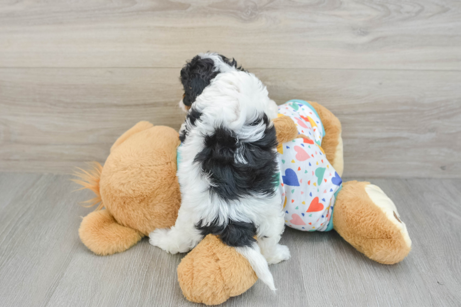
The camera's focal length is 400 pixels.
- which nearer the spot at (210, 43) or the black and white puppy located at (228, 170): the black and white puppy located at (228, 170)
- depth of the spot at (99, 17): 63.0cm
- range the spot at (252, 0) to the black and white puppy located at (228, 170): 29.4cm
